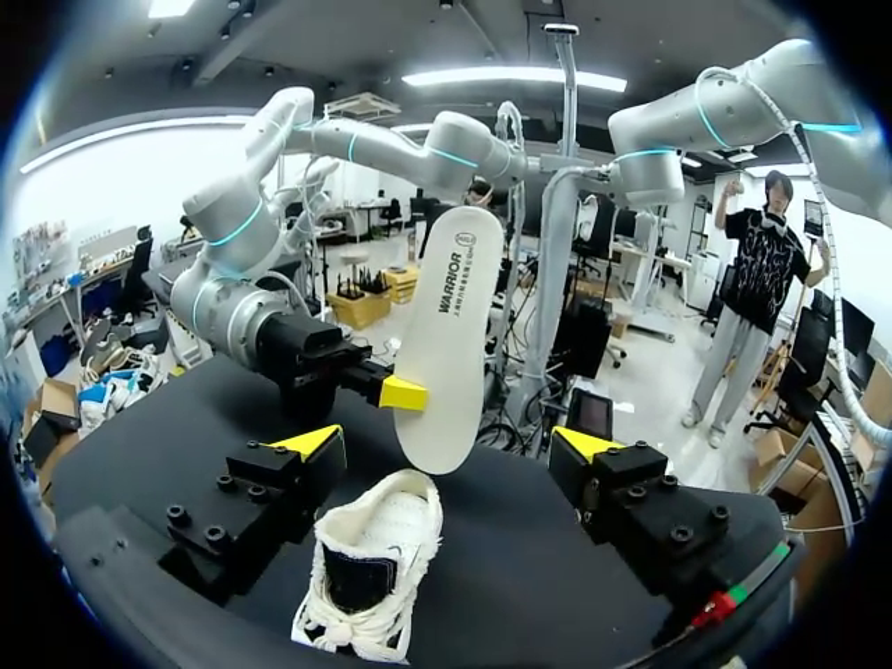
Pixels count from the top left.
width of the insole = 0.072m
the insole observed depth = 0.248m
